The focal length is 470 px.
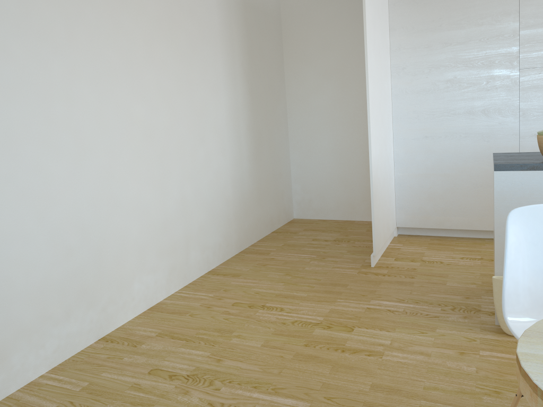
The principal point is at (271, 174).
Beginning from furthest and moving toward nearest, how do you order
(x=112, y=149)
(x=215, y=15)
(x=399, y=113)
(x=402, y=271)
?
(x=399, y=113) → (x=215, y=15) → (x=402, y=271) → (x=112, y=149)

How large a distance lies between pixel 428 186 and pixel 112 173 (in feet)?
9.71

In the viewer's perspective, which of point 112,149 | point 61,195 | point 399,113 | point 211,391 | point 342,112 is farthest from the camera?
point 342,112

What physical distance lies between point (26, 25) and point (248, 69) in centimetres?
254

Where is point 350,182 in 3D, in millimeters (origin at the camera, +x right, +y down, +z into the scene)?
(925, 95, 5477)

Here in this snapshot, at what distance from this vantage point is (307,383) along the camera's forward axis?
229 centimetres

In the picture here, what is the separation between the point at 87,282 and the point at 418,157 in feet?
10.3

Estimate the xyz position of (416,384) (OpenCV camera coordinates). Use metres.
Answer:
(0.69, 1.00, 2.22)

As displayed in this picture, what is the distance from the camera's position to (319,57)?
17.8ft

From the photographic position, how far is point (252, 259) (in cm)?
431

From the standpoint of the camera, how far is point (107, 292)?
2.98 metres

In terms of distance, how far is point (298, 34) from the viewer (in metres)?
5.48

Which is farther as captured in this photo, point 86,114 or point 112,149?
point 112,149

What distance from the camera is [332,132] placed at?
18.0 feet

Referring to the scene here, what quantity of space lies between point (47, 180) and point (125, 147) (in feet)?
2.12

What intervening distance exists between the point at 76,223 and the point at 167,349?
0.91 m

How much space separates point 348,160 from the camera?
17.9 feet

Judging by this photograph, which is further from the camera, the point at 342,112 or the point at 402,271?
the point at 342,112

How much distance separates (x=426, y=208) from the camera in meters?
4.57

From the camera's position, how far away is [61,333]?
8.71 feet

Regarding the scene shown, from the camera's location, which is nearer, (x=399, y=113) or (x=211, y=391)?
(x=211, y=391)

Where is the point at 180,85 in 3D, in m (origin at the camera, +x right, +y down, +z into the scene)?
(-0.72, -0.70, 3.71)

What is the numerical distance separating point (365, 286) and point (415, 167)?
1574 mm
